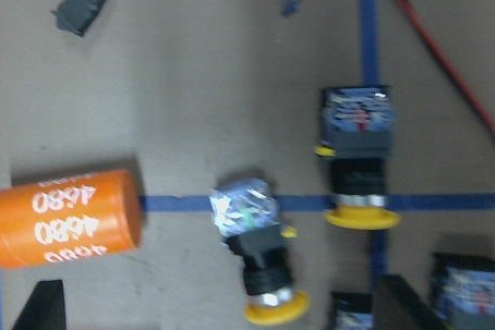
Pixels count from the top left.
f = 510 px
Operator: I want to add a text label beside the orange cylinder at 69,219 on its side away from the gripper. Should it go to the left or right of the orange cylinder at 69,219?
A. left B. right
Robot: A. left
Operator: Hit the black connector at 83,2 sideways toward the nearest side edge of the frame. Which way is that, right or left?
A. left B. right
Robot: A. left
Operator: Relative to the black connector at 83,2, which way, left or right in the camera view, is the gripper's sideways misalignment?
A. left B. right
Robot: B. right
